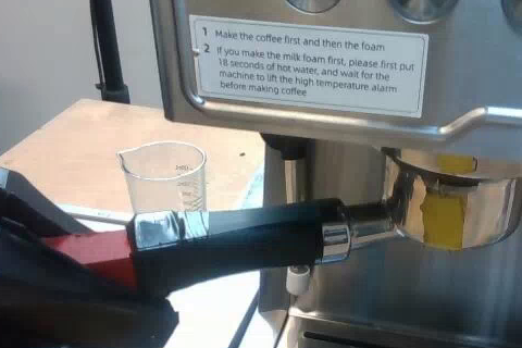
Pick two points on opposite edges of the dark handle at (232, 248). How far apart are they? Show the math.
True size ≈ 7.1 cm
Endpoints: (133, 256), (322, 241)
Size in the image = √((322 - 133)² + (256 - 241)²) = 190 px
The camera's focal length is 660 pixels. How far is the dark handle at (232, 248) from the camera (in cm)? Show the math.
Depth = focal length × true size / size in the image = 660 × 7.1 / 190 = 24.7 cm
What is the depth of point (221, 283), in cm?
42.3
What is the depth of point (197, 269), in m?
0.247
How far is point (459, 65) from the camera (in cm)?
18.6
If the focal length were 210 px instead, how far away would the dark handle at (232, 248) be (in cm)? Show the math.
Depth = focal length × true size / size in the image = 210 × 7.1 / 190 = 7.8 cm
